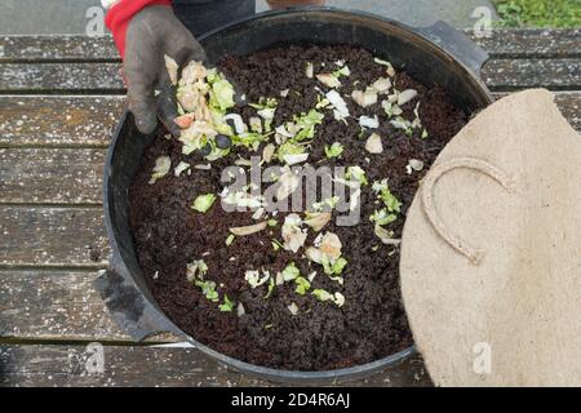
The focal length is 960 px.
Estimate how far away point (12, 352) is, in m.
1.199
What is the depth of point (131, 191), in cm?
120.3
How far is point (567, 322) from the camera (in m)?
1.045
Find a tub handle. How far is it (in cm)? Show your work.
Position in the image: (131, 303)
Opposite edges: (102, 270), (155, 333)
Span in the image = sqrt((155 - 102)^2 + (333 - 270)^2) = 82 px
Actual span: about 9.2 cm
Depth = focal length * actual span / span in the image = 960 * 9.2 / 82 = 107.7 cm
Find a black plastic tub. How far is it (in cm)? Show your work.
Position in the image: (244, 39)
Opposite edges: (109, 306), (442, 23)
Span in the image = sqrt((442 - 109)^2 + (306 - 23)^2) = 437 px
Actual span: about 54.0 cm
Depth = focal length * actual span / span in the image = 960 * 54.0 / 437 = 118.6 cm
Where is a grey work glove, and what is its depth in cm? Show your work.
Position in the image: (151, 65)
Opposite edges: (150, 132), (162, 5)
Span in the image = sqrt((162 - 150)^2 + (132 - 5)^2) = 128 px
Actual span: about 15.1 cm
Depth = focal length * actual span / span in the image = 960 * 15.1 / 128 = 113.2 cm
